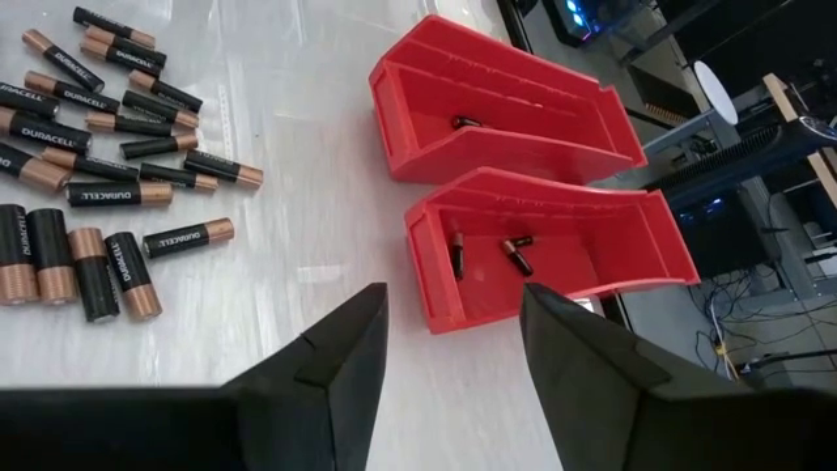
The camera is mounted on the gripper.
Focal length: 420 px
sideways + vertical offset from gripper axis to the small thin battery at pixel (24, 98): 8.8 in left, 1.7 in up.
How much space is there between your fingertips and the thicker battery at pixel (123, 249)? 8.1 in.
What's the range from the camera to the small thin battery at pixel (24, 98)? 8.9 in.
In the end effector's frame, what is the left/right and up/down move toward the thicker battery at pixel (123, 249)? 6.6 in left, 1.3 in down.
